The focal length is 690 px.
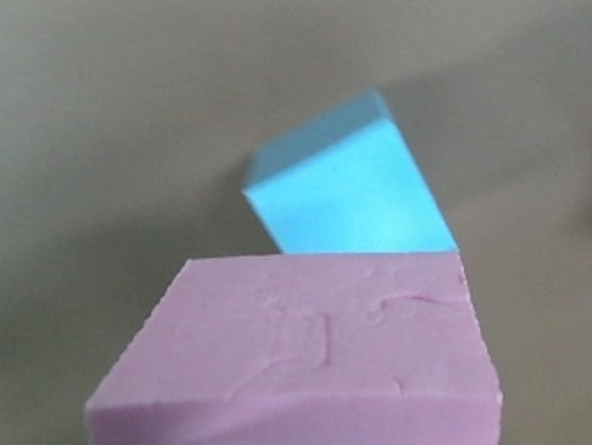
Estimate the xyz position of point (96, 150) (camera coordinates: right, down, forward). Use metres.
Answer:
(-0.087, -0.032, 0.312)

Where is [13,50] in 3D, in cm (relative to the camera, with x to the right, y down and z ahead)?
(-11.7, -7.2, 29.6)

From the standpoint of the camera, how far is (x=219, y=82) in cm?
29.9

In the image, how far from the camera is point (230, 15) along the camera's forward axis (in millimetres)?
287

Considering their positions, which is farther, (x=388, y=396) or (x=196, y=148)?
(x=196, y=148)

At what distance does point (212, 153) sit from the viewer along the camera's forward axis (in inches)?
12.25

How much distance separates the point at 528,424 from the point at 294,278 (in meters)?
0.27

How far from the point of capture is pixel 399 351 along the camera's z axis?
11.1 centimetres

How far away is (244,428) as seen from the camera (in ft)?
0.34

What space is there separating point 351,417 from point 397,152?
0.16m

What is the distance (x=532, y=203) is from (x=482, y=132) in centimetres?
4.4

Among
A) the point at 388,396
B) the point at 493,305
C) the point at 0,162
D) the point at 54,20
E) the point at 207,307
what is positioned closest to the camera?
the point at 388,396

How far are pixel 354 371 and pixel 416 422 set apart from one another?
0.040 ft

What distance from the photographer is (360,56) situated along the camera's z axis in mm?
292

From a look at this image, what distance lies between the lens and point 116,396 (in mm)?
108

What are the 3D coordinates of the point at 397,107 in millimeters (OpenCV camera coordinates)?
(45, -51, 301)

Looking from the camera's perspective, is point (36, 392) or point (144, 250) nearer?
point (144, 250)

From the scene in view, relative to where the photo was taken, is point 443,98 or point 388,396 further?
point 443,98

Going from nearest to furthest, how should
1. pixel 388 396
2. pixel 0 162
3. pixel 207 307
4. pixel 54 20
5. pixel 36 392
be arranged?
1. pixel 388 396
2. pixel 207 307
3. pixel 54 20
4. pixel 0 162
5. pixel 36 392

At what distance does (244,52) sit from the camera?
29.3 cm

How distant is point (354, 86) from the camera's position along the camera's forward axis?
0.976ft

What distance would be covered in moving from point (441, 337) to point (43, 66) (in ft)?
0.79

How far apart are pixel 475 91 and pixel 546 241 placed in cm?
8.4
